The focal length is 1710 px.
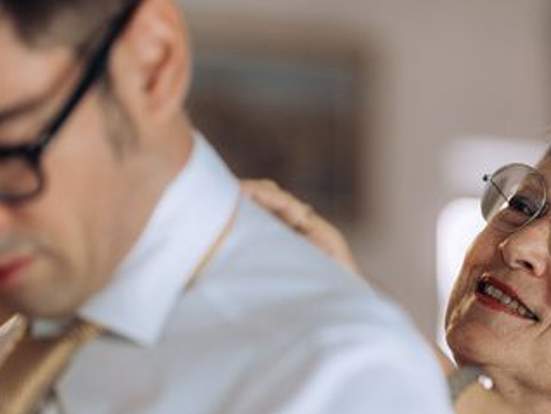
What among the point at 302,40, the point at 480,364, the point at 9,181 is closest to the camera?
the point at 9,181

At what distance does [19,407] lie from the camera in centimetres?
129

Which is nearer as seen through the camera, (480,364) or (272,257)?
(272,257)

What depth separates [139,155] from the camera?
4.13 feet

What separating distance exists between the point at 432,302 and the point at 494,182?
6.89 m

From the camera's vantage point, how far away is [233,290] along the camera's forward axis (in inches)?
50.4

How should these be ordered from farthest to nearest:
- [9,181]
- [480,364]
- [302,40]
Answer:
[302,40], [480,364], [9,181]

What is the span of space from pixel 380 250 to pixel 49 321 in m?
7.71

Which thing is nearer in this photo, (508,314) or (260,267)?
(260,267)

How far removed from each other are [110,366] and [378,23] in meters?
7.93

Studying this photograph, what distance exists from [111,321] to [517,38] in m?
8.30

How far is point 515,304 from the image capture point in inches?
87.2

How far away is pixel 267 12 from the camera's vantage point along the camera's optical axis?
8.84 m

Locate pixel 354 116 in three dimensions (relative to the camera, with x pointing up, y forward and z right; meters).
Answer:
(0.47, 9.02, 0.41)

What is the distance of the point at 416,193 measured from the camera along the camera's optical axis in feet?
29.9

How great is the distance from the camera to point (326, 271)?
1.32m

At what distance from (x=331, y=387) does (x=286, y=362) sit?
4 centimetres

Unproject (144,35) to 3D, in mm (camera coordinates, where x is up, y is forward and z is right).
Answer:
(121, 1225, -92)

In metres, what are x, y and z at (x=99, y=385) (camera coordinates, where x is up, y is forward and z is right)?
(-0.13, 1.28, -0.13)

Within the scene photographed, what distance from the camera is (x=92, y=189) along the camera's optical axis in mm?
1223

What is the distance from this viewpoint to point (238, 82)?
28.6ft

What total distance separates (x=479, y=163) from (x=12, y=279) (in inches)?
327
